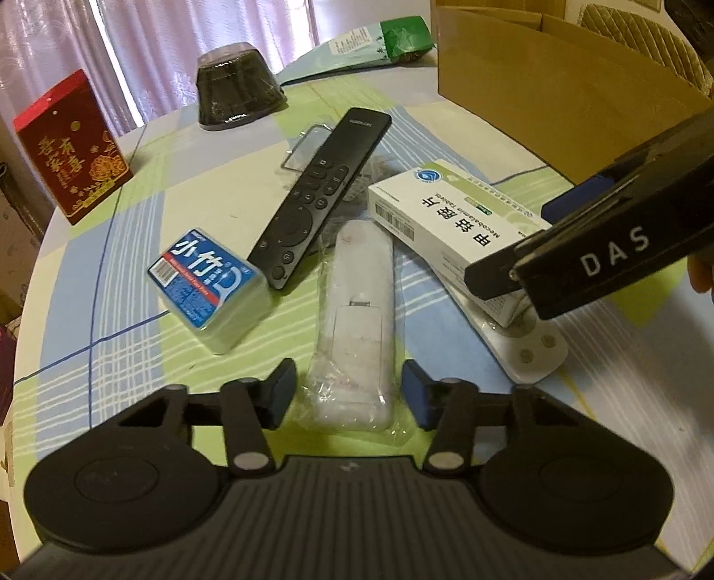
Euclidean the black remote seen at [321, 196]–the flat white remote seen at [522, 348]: 0.156 meters
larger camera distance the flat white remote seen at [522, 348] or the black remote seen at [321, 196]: the black remote
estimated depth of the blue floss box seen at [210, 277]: 0.188 meters
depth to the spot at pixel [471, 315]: 0.174 meters
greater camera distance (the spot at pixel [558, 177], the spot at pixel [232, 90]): the spot at pixel [232, 90]
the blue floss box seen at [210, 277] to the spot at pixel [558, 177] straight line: 0.308 meters
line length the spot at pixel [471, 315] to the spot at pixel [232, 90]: 0.387 meters
